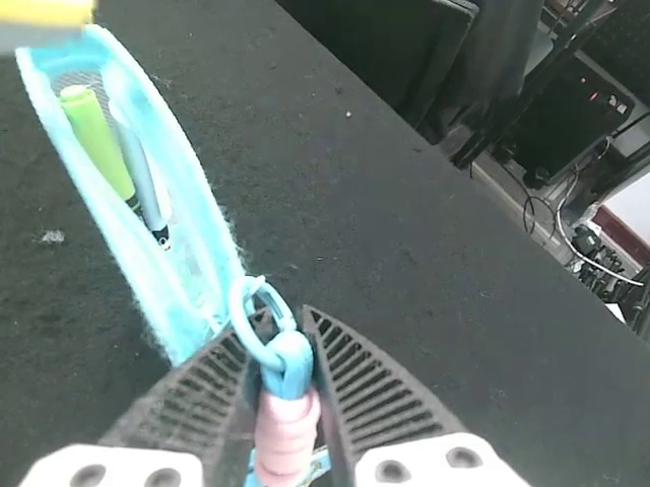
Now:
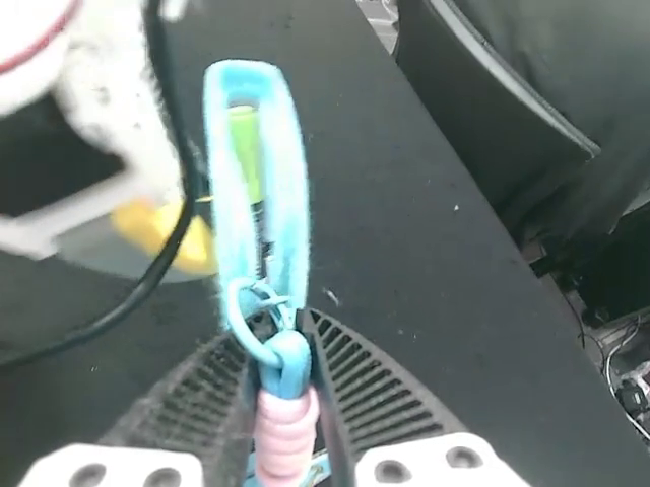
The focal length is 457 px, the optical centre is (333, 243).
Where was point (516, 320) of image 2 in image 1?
[436, 209]
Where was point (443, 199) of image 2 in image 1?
[334, 109]
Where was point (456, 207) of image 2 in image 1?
[348, 113]
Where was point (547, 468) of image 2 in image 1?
[497, 339]
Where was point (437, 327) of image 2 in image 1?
[357, 242]
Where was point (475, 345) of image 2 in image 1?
[401, 247]
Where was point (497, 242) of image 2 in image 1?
[400, 138]
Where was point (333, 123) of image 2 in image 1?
[188, 60]
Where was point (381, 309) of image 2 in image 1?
[294, 243]
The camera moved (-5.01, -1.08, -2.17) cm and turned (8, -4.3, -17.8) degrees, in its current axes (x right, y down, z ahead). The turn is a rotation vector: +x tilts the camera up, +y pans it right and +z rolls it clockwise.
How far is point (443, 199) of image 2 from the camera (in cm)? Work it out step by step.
Match in image 1: (334, 109)
Lens distortion: small
Without the rotation = (334, 109) rotated by (-8, 4.3, 17.8) degrees = (398, 186)
Parallax in x = 398 − 443 = -45 px
Pixels from centre = 398 − 333 = 65 px
Depth = (focal length × move right − pixels from centre × move ahead) ÷ parallax = (457 × (-5.01) − 65 × (-2.17)) ÷ (-45) = (-2289.57 − (-141.05)) ÷ (-45) = -2148.52 ÷ (-45) = 47.7 cm
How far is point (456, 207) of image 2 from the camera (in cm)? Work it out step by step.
Match in image 1: (348, 113)
Lens distortion: small
Without the rotation = (348, 113) rotated by (-8, 4.3, 17.8) degrees = (410, 194)
Parallax in x = 410 − 456 = -46 px
Pixels from centre = 410 − 333 = 77 px
Depth = (focal length × move right − pixels from centre × move ahead) ÷ parallax = (457 × (-5.01) − 77 × (-2.17)) ÷ (-46) = (-2289.57 − (-167.09)) ÷ (-46) = -2122.48 ÷ (-46) = 46.1 cm
